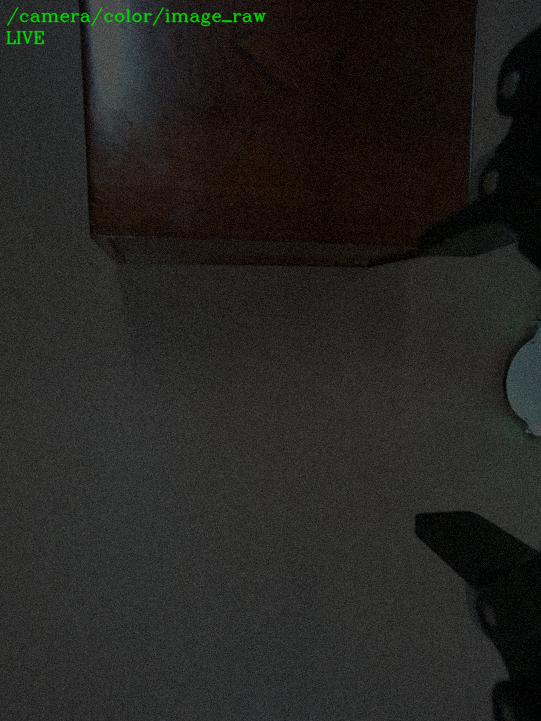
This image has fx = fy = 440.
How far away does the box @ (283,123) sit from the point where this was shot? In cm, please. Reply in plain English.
The depth of the box @ (283,123) is 36.5 cm.
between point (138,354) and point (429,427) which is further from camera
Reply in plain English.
Of point (138,354) and point (429,427), the more remote from the camera is point (429,427).
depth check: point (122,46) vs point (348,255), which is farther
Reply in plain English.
Comparing point (122,46) with point (348,255), the object at greater depth is point (348,255).
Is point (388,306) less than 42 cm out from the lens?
no
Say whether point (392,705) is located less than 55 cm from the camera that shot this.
no
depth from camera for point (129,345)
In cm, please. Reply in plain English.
The camera depth at point (129,345) is 55.5 cm.
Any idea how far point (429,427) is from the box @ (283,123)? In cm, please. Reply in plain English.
The distance of point (429,427) from the box @ (283,123) is about 50.1 cm.
